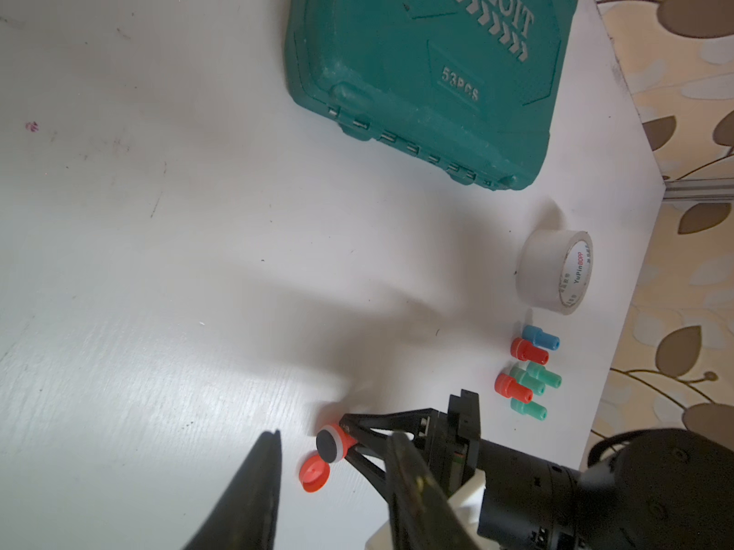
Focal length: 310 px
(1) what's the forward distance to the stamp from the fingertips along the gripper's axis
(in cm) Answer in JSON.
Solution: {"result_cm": 10.4}
